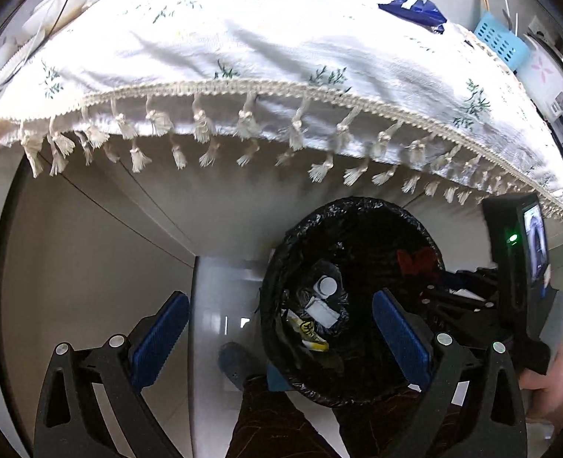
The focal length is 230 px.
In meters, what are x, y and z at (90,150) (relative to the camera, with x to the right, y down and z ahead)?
(-0.159, -0.066, 0.133)

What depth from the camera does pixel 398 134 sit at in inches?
5.21

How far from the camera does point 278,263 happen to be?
25.3cm

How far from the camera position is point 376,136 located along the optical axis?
137 mm

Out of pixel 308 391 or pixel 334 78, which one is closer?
pixel 334 78

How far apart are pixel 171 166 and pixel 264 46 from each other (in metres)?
0.192

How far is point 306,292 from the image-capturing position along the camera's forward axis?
0.483 metres

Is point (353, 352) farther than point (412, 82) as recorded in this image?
Yes

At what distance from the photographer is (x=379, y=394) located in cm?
22.0

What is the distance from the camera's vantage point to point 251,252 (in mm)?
664

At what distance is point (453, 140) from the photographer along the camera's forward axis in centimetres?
12.2

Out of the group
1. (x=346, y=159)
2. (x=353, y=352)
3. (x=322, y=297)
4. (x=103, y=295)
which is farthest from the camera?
(x=322, y=297)

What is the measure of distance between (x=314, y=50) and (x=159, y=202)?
33.8cm

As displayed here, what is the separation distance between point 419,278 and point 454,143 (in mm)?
140

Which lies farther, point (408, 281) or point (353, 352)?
point (353, 352)

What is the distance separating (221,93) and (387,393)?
0.355 m

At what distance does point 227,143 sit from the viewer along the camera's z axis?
0.178 meters

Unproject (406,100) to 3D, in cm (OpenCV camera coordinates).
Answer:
(7.4, -7.6, 10.5)

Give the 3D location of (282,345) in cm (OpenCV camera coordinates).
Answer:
(0.1, 13.4, 24.0)

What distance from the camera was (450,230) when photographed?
37.6cm

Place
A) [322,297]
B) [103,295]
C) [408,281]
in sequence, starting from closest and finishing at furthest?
1. [408,281]
2. [103,295]
3. [322,297]

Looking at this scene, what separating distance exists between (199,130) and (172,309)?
0.342ft

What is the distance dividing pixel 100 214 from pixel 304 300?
42.5cm
